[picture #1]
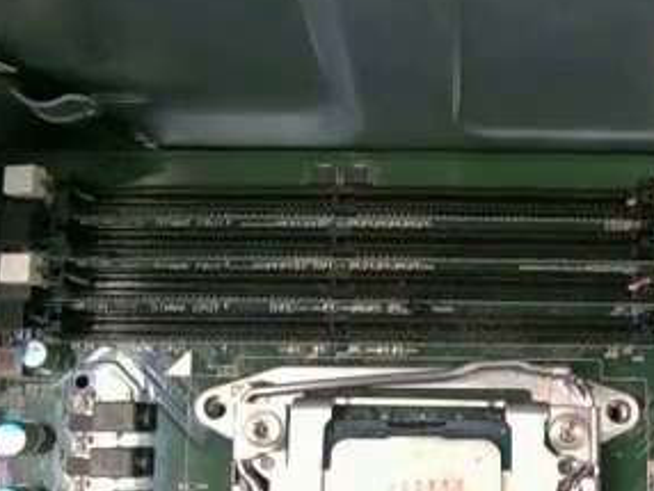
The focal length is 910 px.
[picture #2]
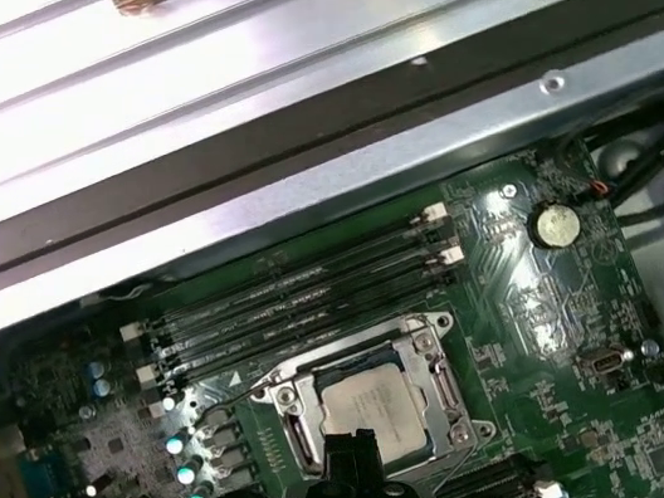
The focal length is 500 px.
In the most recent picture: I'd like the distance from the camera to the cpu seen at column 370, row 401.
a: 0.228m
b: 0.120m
a: 0.228m
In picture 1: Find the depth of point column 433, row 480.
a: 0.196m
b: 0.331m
a: 0.196m
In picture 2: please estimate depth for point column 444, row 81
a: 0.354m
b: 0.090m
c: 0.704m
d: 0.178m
b: 0.090m
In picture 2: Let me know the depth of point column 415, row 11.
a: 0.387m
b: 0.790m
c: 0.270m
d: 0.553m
c: 0.270m
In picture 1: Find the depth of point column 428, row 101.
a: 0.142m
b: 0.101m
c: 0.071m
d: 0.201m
d: 0.201m
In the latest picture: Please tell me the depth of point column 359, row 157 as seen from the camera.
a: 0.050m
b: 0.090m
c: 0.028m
b: 0.090m
